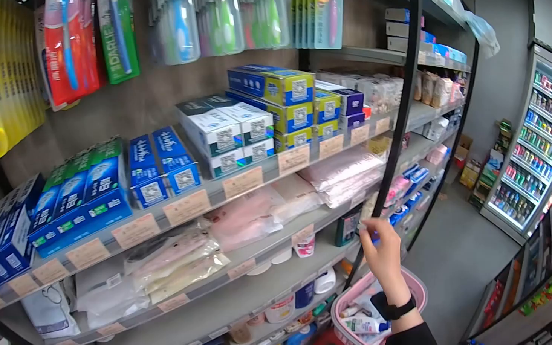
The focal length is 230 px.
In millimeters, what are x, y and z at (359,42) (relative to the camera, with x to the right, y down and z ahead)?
(313, -502, 741)

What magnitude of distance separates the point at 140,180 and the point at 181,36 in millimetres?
177

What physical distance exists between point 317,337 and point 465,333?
3.821 ft

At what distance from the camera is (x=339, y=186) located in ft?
1.582

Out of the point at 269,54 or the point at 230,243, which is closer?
the point at 230,243

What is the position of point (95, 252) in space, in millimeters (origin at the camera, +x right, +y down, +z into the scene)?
(-209, 87, 194)

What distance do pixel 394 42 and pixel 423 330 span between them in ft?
2.934

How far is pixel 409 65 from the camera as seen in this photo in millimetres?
369

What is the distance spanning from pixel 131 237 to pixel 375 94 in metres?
0.557

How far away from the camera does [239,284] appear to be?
23.40 inches

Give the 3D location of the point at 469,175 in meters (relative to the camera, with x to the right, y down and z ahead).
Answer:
(2.447, -0.001, 2.185)

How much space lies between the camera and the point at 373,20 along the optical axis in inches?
28.25

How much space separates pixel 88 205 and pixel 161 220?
0.100 meters

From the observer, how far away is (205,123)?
28.5cm

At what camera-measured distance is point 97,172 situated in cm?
26.2

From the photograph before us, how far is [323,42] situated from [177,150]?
0.350m

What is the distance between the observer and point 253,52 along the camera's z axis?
0.540 m

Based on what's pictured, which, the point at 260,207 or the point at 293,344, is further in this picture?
the point at 293,344

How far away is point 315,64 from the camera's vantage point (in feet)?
2.031

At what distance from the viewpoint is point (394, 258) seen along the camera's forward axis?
0.371 meters

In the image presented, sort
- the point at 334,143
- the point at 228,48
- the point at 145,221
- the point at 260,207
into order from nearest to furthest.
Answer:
the point at 145,221
the point at 228,48
the point at 334,143
the point at 260,207

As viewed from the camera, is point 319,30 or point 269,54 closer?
point 319,30

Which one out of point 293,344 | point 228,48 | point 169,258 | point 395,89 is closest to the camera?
point 228,48
